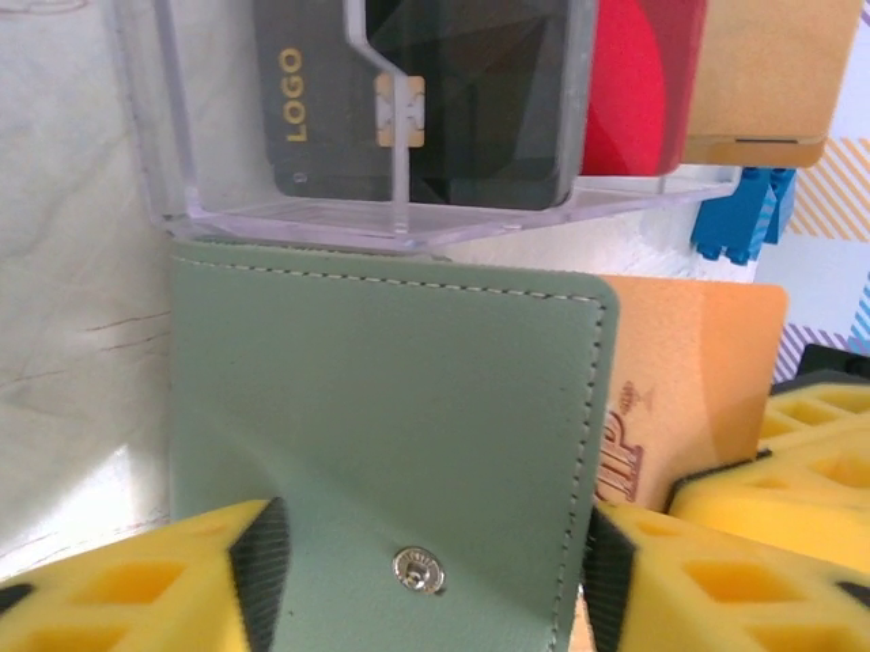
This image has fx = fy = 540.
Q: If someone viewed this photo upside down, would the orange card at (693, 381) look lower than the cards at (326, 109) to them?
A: no
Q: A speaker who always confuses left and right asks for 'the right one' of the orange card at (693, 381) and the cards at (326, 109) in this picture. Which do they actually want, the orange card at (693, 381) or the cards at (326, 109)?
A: the cards
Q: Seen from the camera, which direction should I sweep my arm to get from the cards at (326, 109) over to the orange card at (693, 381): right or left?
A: right
